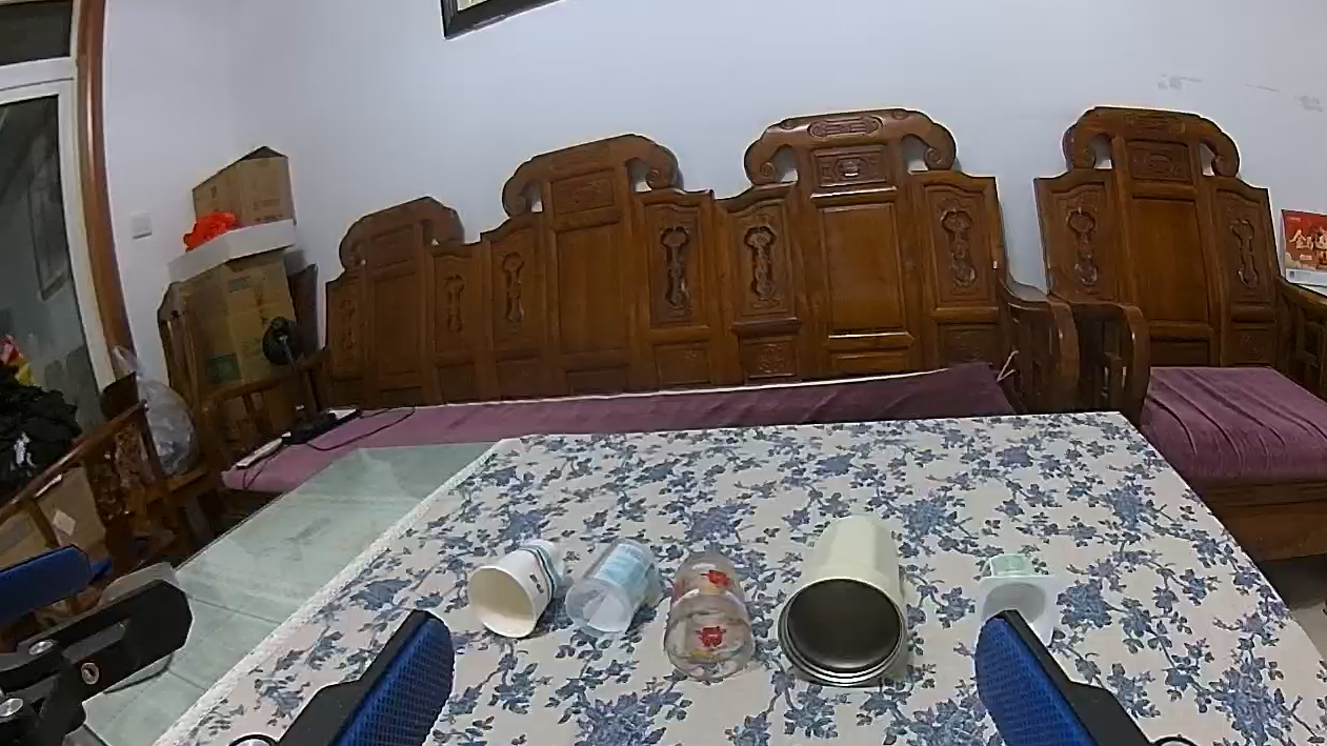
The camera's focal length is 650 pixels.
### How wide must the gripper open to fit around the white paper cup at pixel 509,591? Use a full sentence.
Measured across, the white paper cup at pixel 509,591 comes to 6.5 cm.

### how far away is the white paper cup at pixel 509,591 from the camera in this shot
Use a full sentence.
From the look of it, the white paper cup at pixel 509,591 is 53.5 cm from the camera.

